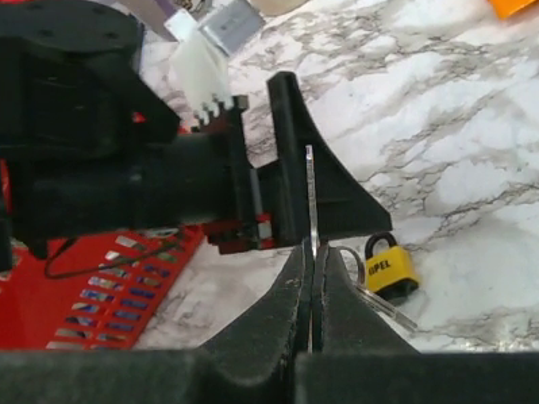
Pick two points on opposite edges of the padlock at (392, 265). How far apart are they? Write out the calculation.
Physical size: about 4.1 cm
Edge pixels: (367, 268), (413, 263)
Size in pixels = sqrt((413 - 367)^2 + (268 - 263)^2) = 46 px
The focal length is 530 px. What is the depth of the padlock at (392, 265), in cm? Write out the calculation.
Depth = focal length * physical size / size in pixels = 530 * 4.1 / 46 = 47.2 cm
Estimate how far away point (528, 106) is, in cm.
48.1
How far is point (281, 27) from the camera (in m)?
0.70
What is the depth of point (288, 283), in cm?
11.5
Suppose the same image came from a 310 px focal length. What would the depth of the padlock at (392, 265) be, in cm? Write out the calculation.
Depth = focal length * physical size / size in pixels = 310 * 4.1 / 46 = 27.6 cm
